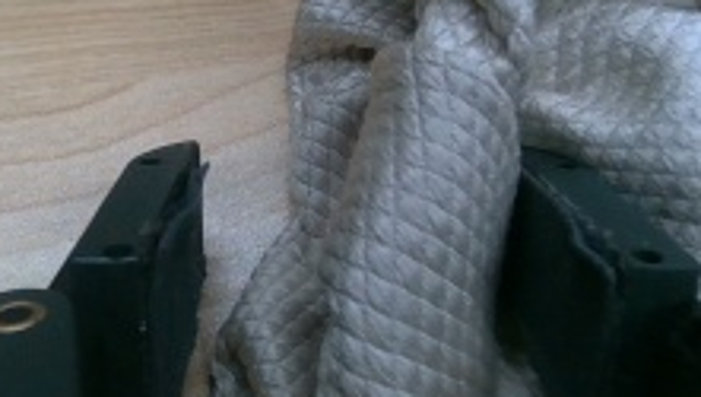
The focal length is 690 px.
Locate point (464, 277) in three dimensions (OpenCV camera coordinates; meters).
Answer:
(0.013, 0.009, 0.082)

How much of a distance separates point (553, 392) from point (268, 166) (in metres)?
0.057

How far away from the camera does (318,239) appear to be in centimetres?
9.3

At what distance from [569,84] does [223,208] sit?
57mm

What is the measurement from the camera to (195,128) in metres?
0.122

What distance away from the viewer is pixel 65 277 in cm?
6.8

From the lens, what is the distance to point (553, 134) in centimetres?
9.4

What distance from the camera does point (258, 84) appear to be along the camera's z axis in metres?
0.128

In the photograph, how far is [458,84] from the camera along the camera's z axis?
83 millimetres

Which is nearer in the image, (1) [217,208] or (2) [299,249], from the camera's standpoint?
(2) [299,249]

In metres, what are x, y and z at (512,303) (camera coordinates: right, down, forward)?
(0.020, 0.013, 0.092)

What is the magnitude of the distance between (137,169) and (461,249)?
4.2 cm

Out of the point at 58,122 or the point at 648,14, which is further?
the point at 58,122

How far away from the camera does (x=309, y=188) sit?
101mm

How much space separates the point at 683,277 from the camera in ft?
0.232

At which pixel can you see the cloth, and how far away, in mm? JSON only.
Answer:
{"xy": [496, 176], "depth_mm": 85}

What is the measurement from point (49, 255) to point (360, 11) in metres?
0.062
